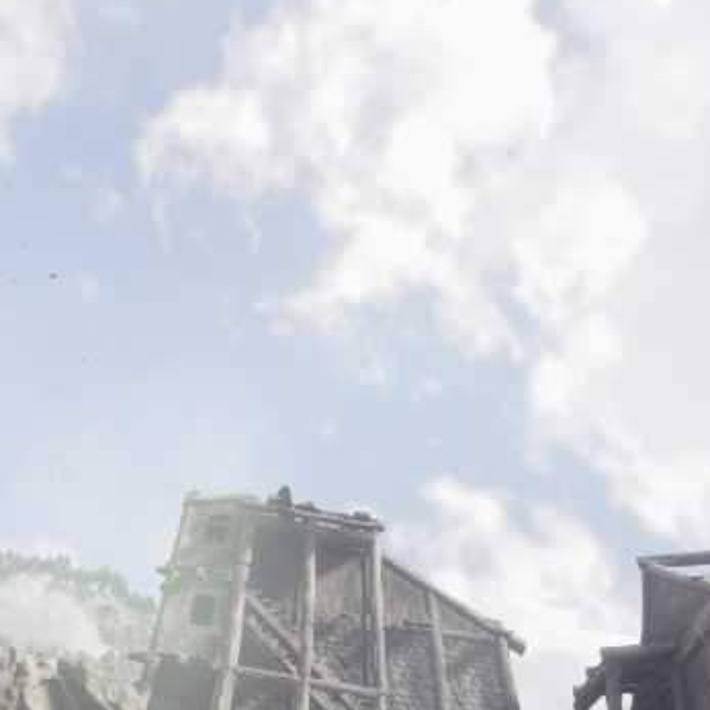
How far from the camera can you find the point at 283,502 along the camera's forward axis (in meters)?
22.8

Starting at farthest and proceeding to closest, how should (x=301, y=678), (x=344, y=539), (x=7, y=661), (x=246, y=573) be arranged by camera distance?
1. (x=344, y=539)
2. (x=246, y=573)
3. (x=301, y=678)
4. (x=7, y=661)

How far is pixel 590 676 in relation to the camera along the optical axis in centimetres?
2360

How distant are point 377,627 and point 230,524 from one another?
5.93m

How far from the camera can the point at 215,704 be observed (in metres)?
18.3

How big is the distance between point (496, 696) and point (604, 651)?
3.88 meters

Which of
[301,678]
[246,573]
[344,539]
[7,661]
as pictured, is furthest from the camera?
[344,539]

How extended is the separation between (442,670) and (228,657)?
25.5 ft

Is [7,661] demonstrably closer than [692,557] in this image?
Yes

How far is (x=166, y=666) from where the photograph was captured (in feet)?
65.0

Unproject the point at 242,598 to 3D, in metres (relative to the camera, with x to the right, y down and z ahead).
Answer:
(-3.78, 7.98, 20.57)

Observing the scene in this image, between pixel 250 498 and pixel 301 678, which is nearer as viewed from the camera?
pixel 301 678

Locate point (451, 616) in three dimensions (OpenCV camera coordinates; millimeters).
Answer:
(3272, 9713, 24207)

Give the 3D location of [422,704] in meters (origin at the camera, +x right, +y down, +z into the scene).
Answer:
(2.04, 11.77, 21.85)

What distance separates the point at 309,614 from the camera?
20724 mm

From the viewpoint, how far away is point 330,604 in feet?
76.7

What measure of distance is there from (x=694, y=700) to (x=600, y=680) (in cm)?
265

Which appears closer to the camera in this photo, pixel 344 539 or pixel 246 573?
pixel 246 573

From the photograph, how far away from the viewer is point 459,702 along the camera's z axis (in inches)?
873

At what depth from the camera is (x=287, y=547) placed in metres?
24.4

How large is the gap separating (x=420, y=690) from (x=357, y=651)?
239 cm

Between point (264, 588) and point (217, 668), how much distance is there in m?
4.46

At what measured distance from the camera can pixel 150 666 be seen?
18620 millimetres
